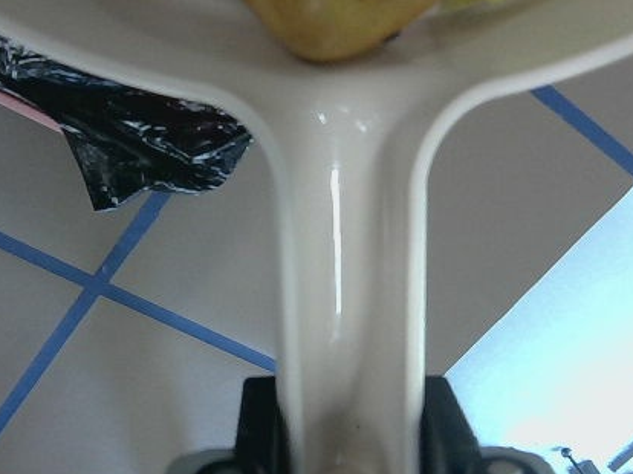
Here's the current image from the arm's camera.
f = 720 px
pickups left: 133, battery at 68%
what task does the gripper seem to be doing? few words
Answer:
scooping or carrying a yellow-orange item
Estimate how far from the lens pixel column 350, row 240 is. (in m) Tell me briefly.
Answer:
0.147 meters.
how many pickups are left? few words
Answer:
133 pickups
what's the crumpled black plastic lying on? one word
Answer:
floor
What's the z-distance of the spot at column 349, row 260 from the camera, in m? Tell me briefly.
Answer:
0.147 meters from the camera.
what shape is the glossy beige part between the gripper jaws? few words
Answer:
long rounded handle, flaring at the top
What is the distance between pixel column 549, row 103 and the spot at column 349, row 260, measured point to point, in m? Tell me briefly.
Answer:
approx 0.298 meters
